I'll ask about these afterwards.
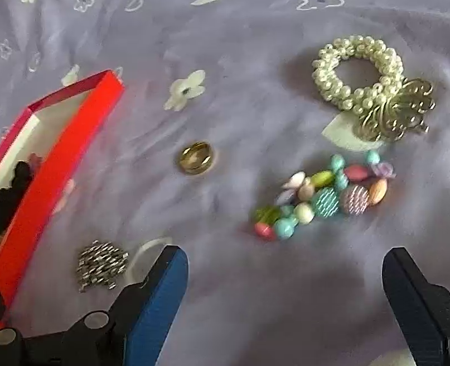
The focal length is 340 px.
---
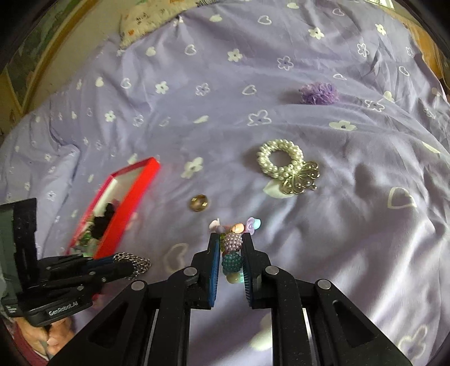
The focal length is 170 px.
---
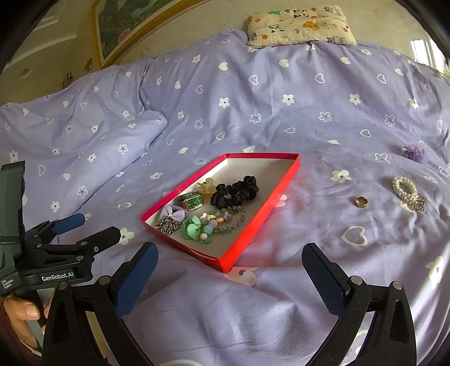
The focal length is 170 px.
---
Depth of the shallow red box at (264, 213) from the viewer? 23 centimetres.
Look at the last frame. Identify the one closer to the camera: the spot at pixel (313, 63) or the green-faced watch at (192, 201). The green-faced watch at (192, 201).
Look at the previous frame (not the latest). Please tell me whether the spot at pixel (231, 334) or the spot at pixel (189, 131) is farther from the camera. The spot at pixel (189, 131).
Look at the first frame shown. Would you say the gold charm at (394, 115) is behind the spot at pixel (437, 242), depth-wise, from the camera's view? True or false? True.
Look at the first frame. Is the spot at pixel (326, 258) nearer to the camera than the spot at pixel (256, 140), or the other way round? The spot at pixel (326, 258).
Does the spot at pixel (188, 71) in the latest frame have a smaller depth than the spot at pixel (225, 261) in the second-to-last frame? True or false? False.
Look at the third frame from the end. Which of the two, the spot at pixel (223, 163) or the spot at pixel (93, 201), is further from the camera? The spot at pixel (93, 201).
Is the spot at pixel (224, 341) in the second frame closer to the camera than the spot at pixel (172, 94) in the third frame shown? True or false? True.
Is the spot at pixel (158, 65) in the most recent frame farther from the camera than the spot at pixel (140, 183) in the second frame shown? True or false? True.
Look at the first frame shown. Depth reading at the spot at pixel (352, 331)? 11 centimetres.
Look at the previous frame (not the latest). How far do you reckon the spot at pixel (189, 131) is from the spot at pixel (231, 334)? 36 centimetres.
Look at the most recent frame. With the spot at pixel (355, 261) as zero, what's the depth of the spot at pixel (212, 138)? 47 centimetres.
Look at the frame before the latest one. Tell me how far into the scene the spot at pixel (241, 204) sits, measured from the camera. 19 centimetres.
